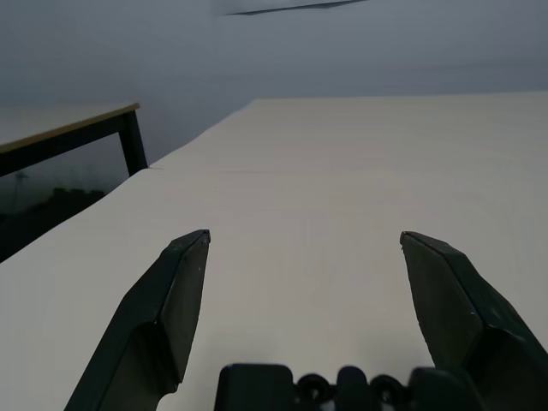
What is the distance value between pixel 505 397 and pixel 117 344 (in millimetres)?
81

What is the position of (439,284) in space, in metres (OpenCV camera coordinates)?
(0.047, 0.022, 0.095)

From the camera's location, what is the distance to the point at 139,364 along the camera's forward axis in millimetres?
68

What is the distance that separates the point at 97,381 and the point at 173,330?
0.067ft

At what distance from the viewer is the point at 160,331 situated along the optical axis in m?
0.07

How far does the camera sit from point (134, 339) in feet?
0.22

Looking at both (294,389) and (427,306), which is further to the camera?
(427,306)

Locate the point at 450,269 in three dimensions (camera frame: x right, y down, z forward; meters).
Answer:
(0.048, 0.017, 0.090)

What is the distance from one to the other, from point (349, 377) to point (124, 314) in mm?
48

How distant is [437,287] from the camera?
9.6 centimetres

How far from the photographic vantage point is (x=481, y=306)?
78 mm

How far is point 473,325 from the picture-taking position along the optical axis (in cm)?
7.7

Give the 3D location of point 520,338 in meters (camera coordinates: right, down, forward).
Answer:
(0.051, 0.027, 0.069)

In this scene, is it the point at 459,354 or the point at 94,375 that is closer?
the point at 94,375

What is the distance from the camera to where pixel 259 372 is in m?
0.07

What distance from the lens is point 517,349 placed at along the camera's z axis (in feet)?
0.23

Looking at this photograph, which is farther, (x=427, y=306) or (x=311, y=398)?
(x=427, y=306)

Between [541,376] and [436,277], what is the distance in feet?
0.12

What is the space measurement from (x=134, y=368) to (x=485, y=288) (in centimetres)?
8.2

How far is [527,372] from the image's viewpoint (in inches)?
2.61
